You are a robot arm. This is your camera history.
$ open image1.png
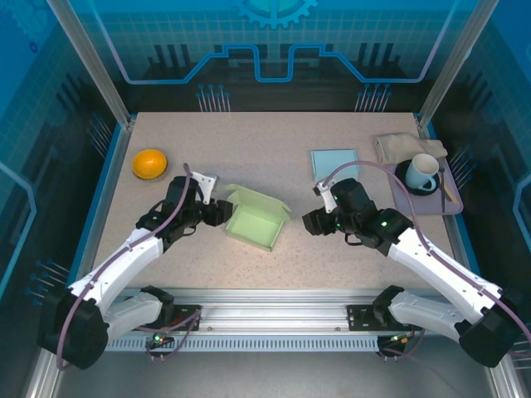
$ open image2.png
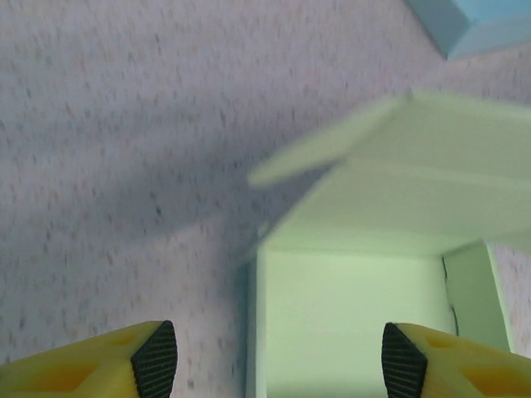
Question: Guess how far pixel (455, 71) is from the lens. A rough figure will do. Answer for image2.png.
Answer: 351 mm

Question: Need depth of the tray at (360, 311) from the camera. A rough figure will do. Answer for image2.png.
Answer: 243 mm

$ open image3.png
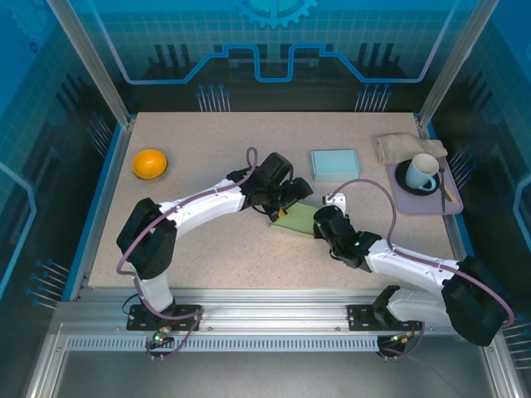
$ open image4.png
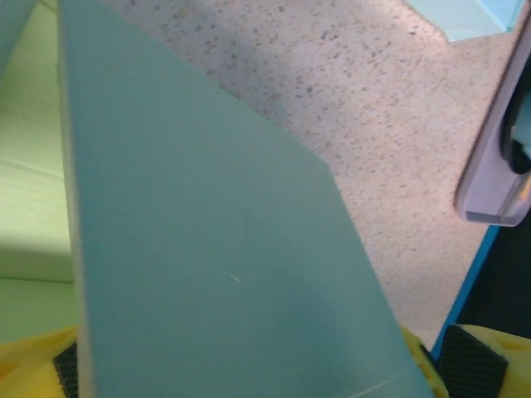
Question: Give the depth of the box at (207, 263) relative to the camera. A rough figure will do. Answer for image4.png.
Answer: 91 mm

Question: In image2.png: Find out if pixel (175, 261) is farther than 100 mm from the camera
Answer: yes

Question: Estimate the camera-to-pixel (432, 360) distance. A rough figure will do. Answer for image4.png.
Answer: 169 mm

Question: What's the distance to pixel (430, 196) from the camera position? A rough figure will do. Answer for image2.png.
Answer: 147 mm

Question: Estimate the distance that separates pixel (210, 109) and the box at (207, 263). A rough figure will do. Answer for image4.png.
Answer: 65 mm

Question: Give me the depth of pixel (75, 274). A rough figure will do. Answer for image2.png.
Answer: 216 mm

